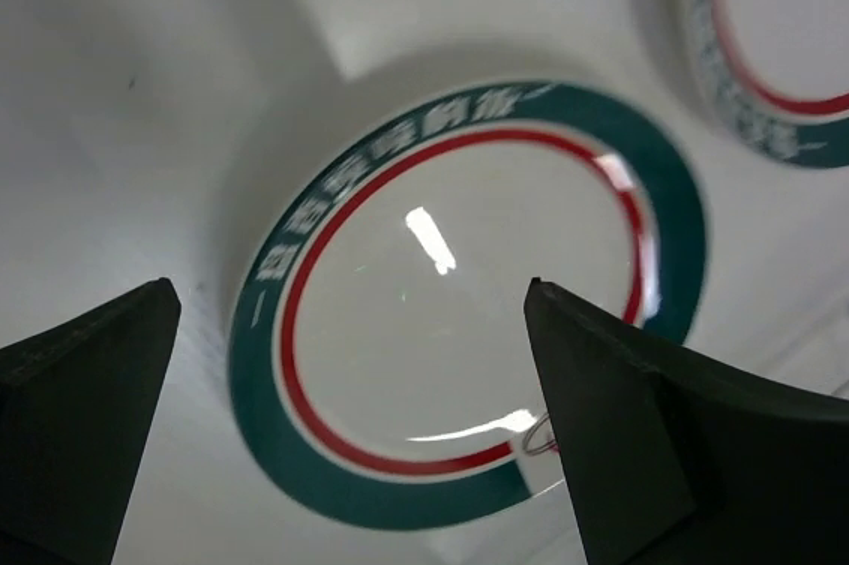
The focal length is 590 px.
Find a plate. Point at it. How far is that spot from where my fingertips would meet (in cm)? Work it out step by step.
Where the fingertips would meet: pixel (347, 289), depth ~ 14.9 cm
Plate: pixel (387, 394), depth ~ 24.2 cm
Ahead = object depth - fingertip depth = 24.2 - 14.9 = 9.3 cm
Right of the fingertips ~ 1.2 cm
Down from the fingertips ~ 5.5 cm
Total distance = sqrt(ahead**2 + right**2 + down**2) = sqrt(9.3**2 + 1.2**2 + 5.5**2) = 10.9 cm
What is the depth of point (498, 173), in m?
0.22
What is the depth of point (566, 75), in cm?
21.2
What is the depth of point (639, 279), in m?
0.26
